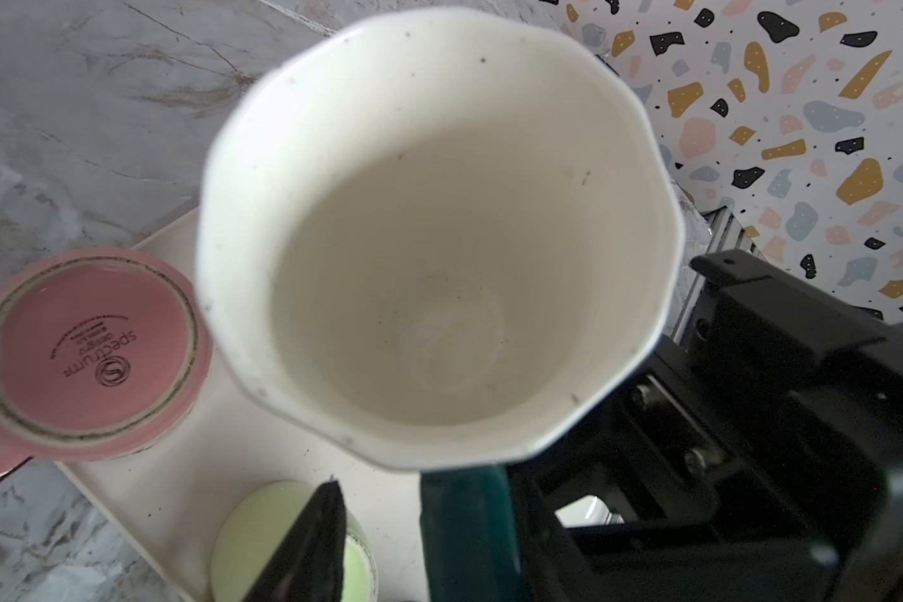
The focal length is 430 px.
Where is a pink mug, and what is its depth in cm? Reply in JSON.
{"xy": [90, 344], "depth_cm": 18.4}
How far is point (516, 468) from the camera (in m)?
0.117
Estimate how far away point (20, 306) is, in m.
0.172
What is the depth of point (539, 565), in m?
0.069
